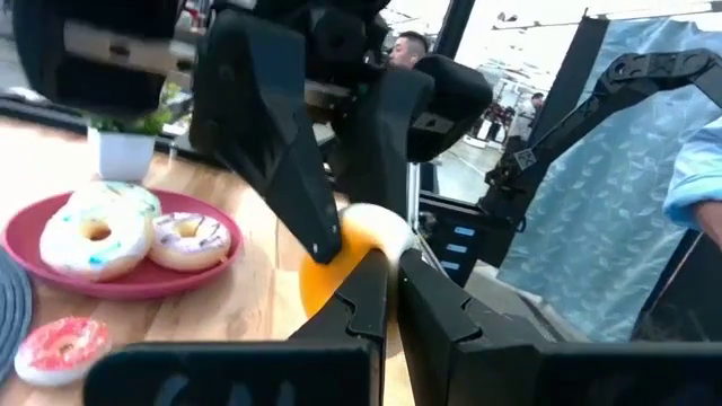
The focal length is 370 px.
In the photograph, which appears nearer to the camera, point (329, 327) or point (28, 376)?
point (329, 327)

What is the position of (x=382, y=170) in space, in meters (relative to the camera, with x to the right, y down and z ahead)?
(0.007, -0.014, 0.140)

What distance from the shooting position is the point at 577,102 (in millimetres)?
2207

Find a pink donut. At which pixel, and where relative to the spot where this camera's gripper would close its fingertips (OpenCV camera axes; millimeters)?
(62, 345), offset (-205, 71, 125)

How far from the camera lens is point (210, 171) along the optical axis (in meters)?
0.631

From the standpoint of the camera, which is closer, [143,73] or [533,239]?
[143,73]

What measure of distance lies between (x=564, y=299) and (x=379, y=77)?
2.549 meters

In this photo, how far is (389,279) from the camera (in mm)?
89

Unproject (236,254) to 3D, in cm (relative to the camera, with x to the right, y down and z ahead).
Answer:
(-13.0, 4.9, 37.1)

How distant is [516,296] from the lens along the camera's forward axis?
8.113ft

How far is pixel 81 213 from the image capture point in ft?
1.033

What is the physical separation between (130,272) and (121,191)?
98 mm

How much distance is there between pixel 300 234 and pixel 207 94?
6.3 cm

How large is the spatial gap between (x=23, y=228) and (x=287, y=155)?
347 mm

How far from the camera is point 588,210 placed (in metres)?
2.216

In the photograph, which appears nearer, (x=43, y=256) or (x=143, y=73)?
(x=143, y=73)

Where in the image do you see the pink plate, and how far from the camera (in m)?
[124,281], 0.313 m

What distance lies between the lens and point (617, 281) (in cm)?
202.1

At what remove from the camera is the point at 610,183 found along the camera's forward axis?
6.938 ft
